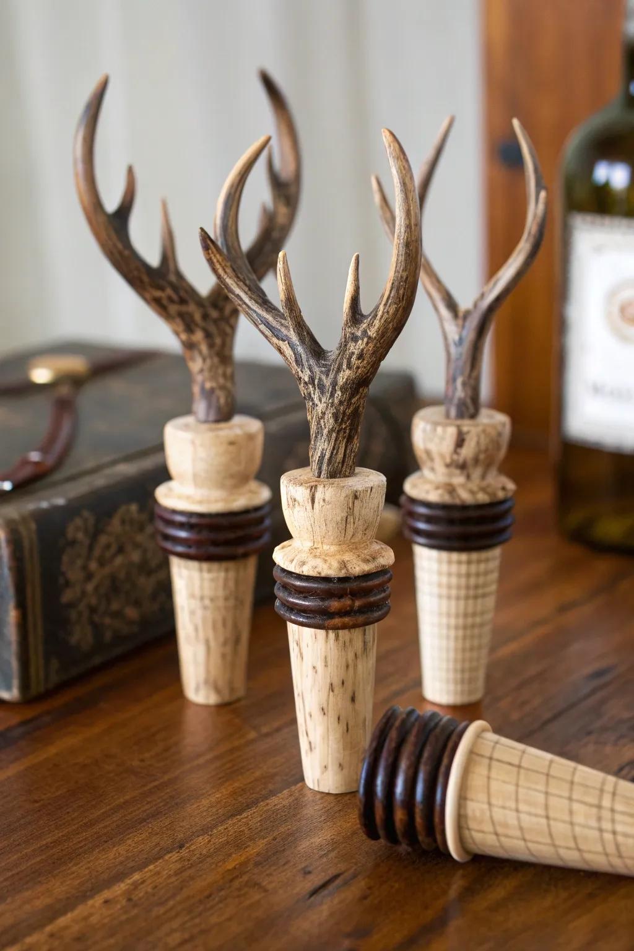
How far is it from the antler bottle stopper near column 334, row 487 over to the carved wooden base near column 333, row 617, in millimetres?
31 millimetres

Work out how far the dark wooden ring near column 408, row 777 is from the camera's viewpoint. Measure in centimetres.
39.7 centimetres

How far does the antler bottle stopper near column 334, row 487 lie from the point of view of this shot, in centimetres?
40.8 centimetres

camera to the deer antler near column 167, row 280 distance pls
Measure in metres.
0.459 metres

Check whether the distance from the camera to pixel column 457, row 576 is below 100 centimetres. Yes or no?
yes

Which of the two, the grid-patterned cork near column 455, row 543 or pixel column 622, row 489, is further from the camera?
pixel column 622, row 489

